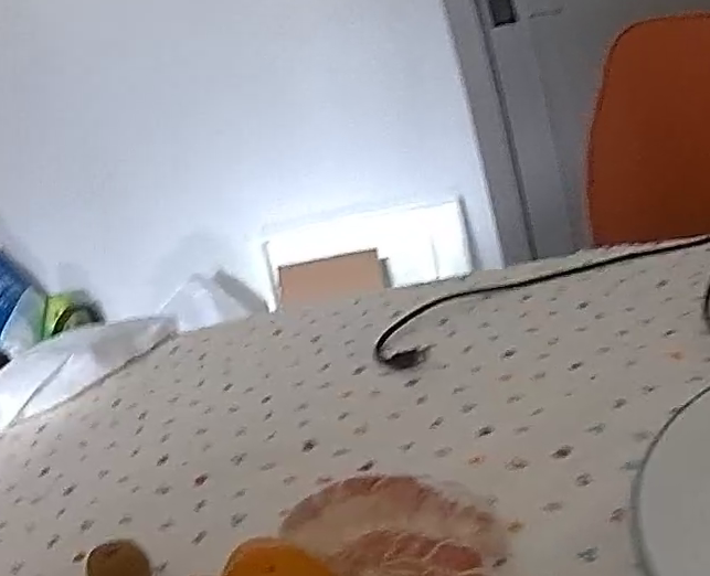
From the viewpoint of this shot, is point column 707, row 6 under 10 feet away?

Yes.

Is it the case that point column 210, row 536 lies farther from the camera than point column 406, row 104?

No.

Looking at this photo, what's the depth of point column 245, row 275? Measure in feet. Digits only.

6.4

